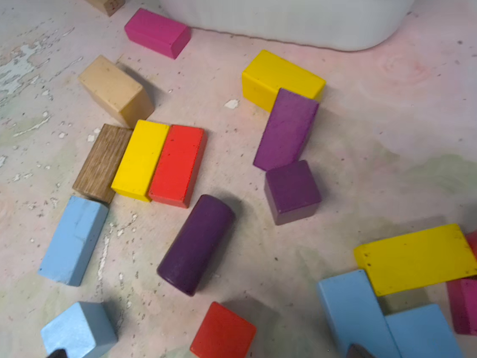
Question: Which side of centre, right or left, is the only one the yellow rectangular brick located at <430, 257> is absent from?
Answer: left

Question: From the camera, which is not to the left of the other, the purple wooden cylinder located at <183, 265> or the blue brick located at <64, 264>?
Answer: the purple wooden cylinder

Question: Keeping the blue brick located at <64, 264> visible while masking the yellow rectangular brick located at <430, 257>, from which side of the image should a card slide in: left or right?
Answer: right

